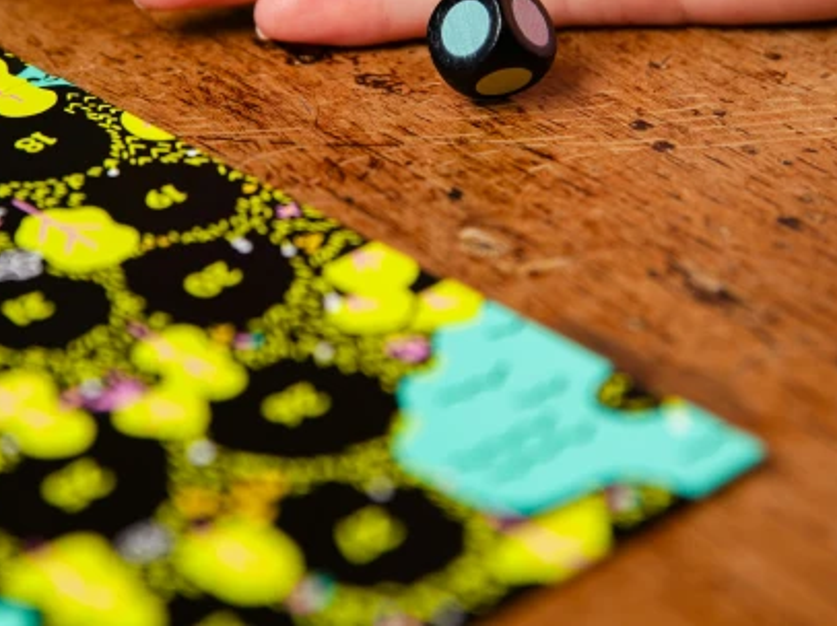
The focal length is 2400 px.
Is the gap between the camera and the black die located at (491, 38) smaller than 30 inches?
Yes.
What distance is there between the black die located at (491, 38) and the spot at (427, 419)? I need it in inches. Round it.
3
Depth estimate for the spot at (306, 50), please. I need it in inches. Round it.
17
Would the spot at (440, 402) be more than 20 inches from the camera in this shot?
No.
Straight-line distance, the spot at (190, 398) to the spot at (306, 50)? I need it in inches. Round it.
4
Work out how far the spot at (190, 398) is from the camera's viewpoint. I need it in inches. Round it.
14
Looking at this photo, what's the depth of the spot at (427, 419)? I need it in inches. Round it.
14
